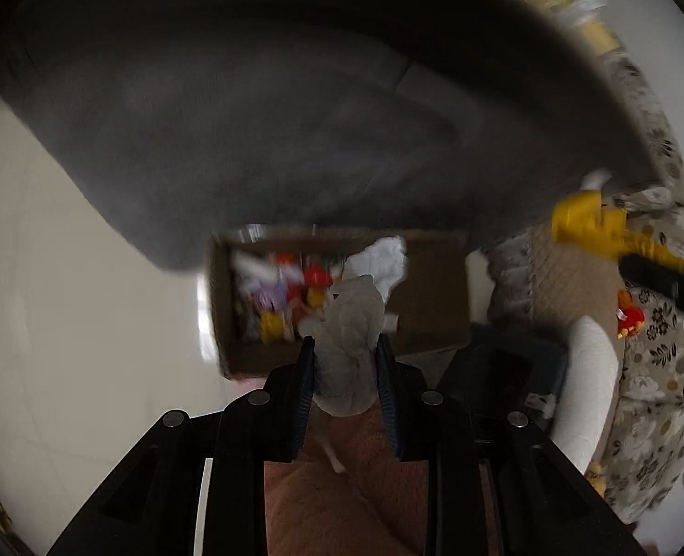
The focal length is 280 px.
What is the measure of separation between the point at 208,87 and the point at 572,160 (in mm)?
326

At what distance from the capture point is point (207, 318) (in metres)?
0.65

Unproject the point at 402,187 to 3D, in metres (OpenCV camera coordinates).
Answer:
(0.068, -0.103, 0.310)

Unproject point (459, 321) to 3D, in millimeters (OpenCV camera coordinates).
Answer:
(198, 74, 449)

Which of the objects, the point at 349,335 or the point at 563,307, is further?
the point at 563,307

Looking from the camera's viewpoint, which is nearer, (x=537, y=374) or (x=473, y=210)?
(x=473, y=210)

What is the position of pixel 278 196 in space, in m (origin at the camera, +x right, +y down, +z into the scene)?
(-0.073, -0.093, 0.309)

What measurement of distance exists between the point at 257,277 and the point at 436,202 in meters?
0.38

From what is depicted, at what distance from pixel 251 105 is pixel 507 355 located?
26.60 inches

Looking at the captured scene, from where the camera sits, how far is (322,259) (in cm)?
63.3

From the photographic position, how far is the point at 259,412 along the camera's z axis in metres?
0.07

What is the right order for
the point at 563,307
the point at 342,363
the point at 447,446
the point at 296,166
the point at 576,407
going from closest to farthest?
1. the point at 447,446
2. the point at 342,363
3. the point at 296,166
4. the point at 576,407
5. the point at 563,307

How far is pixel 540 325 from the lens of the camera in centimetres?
70.5

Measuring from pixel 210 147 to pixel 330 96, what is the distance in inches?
4.04

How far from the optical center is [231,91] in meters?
0.13

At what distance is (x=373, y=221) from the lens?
462mm

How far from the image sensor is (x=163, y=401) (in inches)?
23.31

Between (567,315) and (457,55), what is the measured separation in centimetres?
80.1

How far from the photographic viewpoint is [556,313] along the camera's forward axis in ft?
2.13

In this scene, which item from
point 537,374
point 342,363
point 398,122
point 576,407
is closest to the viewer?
point 342,363

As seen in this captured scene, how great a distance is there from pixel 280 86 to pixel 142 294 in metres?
0.68

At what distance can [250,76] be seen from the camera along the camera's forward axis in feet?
0.40

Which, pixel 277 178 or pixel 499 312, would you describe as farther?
pixel 499 312
